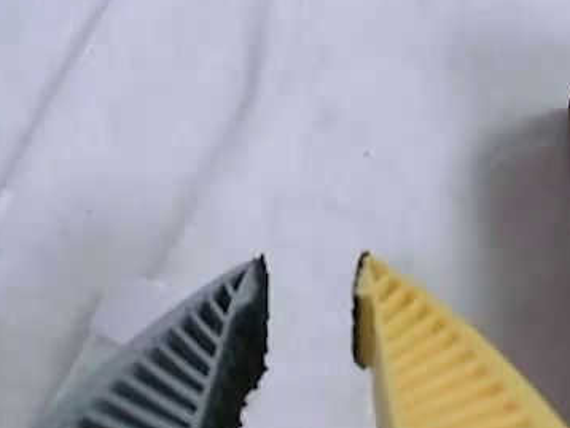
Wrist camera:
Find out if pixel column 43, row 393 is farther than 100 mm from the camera yes
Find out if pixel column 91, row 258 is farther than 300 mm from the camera no
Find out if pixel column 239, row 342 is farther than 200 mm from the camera no
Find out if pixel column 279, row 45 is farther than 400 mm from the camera no
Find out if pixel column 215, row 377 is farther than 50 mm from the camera yes
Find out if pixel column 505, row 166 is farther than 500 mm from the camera no
